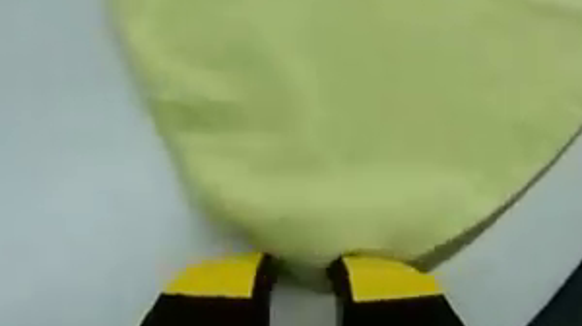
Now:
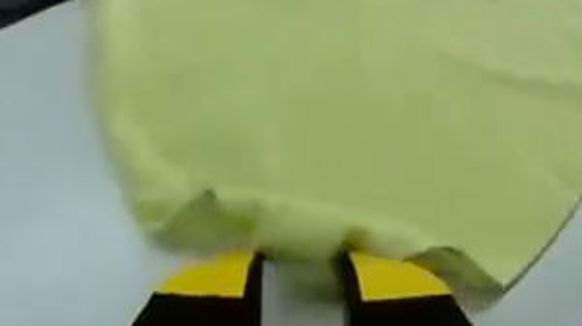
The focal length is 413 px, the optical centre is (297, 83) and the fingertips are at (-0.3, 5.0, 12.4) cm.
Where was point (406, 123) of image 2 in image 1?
[422, 34]
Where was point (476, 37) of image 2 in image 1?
out of view
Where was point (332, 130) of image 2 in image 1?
[351, 39]
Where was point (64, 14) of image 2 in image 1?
out of view
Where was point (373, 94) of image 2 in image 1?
[389, 7]
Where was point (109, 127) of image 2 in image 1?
[131, 46]
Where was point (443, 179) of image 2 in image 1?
[458, 86]
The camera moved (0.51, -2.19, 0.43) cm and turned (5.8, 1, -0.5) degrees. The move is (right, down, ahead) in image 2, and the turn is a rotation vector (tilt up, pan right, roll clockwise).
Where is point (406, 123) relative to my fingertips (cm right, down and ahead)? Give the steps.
Match in image 1: (422, 34)
Lens distortion: small
Corrected for the turn = (422, 34) rotated by (-5.8, -1, 0.5) degrees = (414, 77)
Shift in y = 77 − 123 = -46 px
Pixels from centre = 77 − 83 = -6 px
Depth = (focal length × move down − pixels from centre × move ahead) ÷ shift = (413 × (-2.19) − (-6) × 0.43) ÷ (-46) = (-904.47 − (-2.58)) ÷ (-46) = -901.89 ÷ (-46) = 19.6 cm
Right of the camera ≈ 5.3 cm
Down from the camera ≈ 2.0 cm
Offset = (right, down, depth) − fingertips = (5.3, 2.0, 19.6) − (-0.3, 5.0, 12.4) = (5.6, -3.0, 7.2) cm
Would closing now pinch that exact spot? no
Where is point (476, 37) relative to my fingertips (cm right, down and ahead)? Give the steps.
Match in image 1: out of view, so can't triangulate
Depth by eye ≈ 23.4 cm
Right of the camera ≈ 10.9 cm
Down from the camera ≈ -2.8 cm
Offset = (right, down, depth) − fingertips = (10.9, -2.8, 23.4) − (-0.3, 5.0, 12.4) = (11.2, -7.8, 11.0) cm
Would closing now pinch that exact spot? no
